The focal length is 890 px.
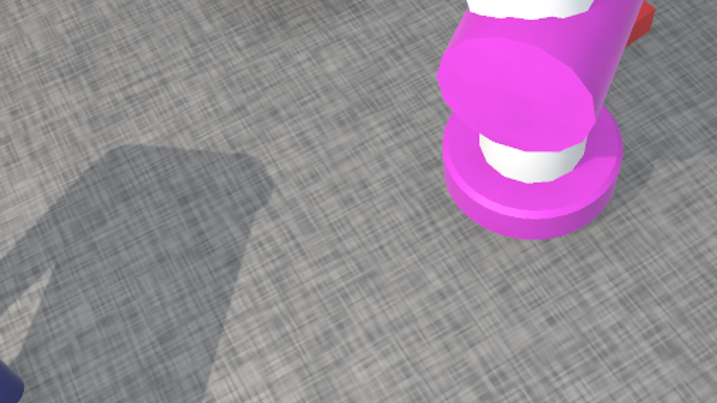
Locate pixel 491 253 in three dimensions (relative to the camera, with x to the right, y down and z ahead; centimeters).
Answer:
(9.2, 3.6, 61.1)

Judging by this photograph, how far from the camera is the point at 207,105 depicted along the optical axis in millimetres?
710

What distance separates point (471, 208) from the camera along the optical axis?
2.004 feet

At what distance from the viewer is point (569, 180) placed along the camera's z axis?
0.596 m

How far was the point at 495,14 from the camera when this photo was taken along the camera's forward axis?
0.483 metres

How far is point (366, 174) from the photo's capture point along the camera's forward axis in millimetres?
658

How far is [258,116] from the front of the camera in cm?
69.9

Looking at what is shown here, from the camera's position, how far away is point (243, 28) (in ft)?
2.468

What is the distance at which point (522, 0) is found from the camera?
1.533 feet

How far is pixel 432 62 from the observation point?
2.333ft
